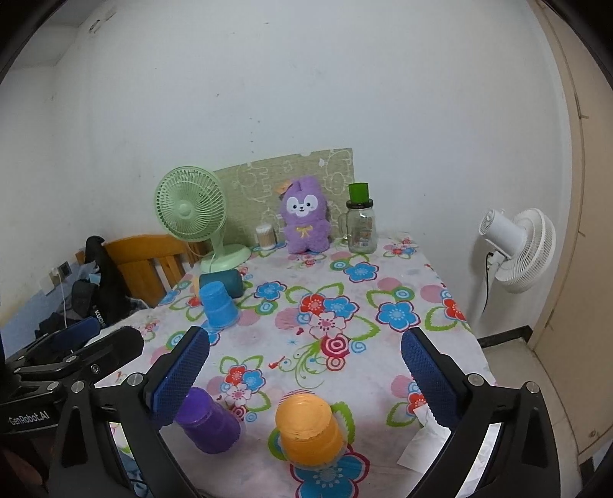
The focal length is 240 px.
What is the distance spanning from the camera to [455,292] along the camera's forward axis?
0.814m

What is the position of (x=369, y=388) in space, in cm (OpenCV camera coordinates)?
(8.8, 17.0, 27.7)

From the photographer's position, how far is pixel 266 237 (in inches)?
29.57

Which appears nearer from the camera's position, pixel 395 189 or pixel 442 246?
pixel 395 189

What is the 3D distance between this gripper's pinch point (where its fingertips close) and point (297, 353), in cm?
25.6

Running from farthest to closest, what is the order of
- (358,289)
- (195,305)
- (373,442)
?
(195,305), (358,289), (373,442)

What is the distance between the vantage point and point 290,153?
66.9 centimetres

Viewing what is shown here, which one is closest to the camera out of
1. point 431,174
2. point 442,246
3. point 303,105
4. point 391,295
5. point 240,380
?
point 240,380

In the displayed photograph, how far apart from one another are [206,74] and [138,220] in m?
0.643

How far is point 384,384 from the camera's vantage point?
27.7 centimetres

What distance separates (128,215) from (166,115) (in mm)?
464

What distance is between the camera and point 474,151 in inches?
22.40

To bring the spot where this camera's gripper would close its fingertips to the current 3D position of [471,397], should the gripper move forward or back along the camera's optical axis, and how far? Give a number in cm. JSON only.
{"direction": "back", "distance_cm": 7.5}

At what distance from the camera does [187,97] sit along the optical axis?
1.914 ft

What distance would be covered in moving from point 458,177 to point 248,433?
0.857 m

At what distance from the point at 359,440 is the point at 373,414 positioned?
41mm

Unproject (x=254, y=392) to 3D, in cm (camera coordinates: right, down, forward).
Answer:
(-7.2, 18.8, 29.8)

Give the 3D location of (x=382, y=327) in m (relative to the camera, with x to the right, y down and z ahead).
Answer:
(0.133, 0.111, 0.375)

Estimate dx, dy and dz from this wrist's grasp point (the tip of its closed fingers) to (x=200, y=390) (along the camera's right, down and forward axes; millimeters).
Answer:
(-118, 108, 91)

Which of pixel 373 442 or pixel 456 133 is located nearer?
pixel 373 442

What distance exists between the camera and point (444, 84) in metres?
0.485

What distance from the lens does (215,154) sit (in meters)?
0.682

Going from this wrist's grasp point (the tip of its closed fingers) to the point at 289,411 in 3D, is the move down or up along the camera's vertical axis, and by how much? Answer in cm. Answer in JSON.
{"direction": "down", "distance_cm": 10.4}

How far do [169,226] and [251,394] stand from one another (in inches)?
20.10

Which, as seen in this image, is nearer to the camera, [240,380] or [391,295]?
[240,380]

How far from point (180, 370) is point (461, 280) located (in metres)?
0.983

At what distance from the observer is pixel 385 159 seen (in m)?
0.642
